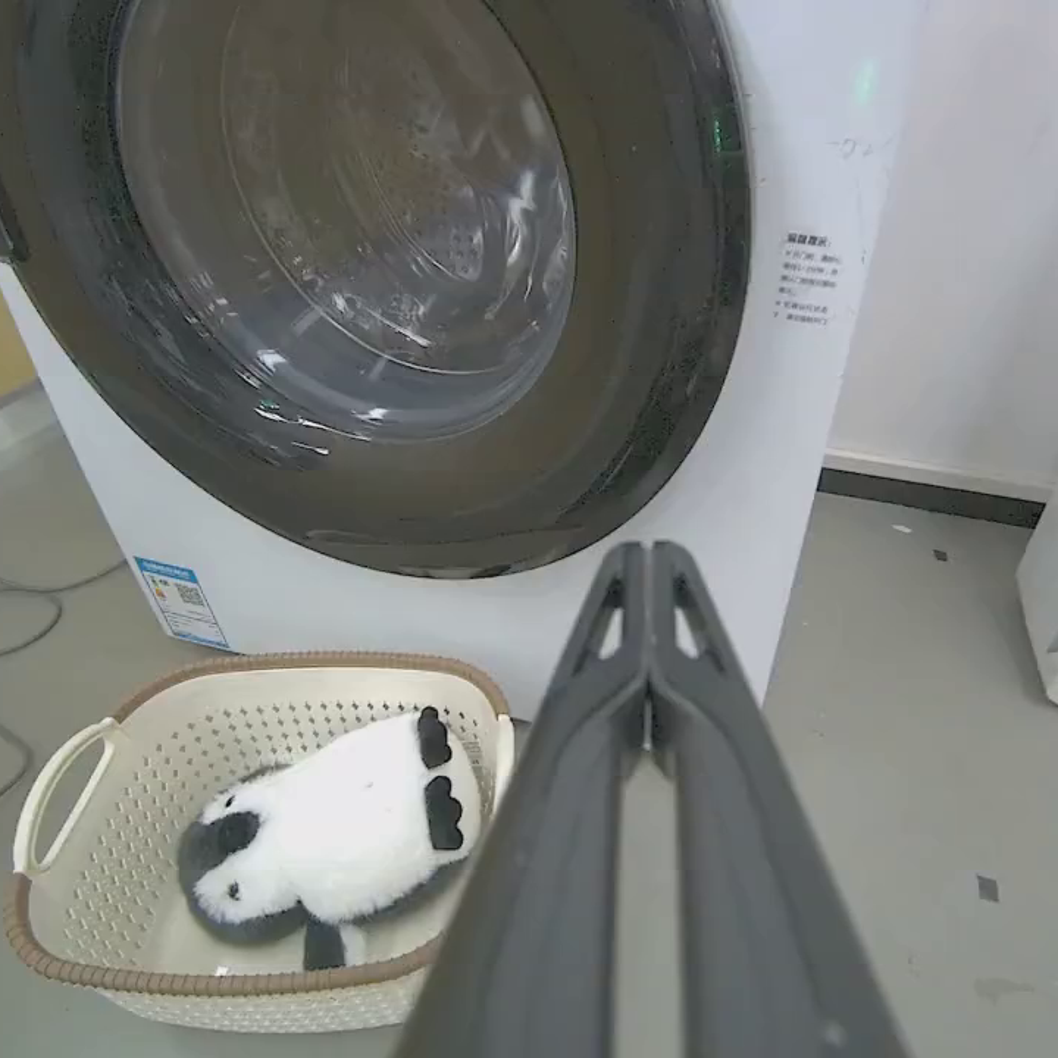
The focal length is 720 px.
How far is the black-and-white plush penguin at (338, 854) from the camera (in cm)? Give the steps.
Real span ≈ 12.2 cm
Edges: (298, 761), (365, 917)
Span in the image = sqrt((365 - 298)^2 + (917 - 761)^2) = 170 px
Distance = focal length * real span / span in the image = 720 * 12.2 / 170 = 51.7 cm
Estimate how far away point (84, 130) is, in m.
0.430
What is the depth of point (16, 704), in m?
0.709
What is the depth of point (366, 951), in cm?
51.2
